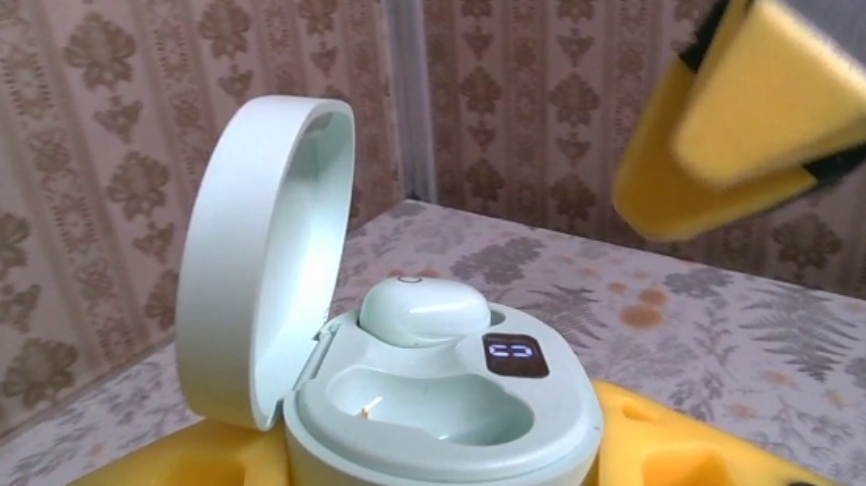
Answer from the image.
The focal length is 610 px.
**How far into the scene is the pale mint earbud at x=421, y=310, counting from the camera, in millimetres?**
91 millimetres.

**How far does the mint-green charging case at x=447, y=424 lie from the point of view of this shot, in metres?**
0.08 metres.

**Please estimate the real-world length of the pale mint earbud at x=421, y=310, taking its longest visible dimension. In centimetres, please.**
2 centimetres.

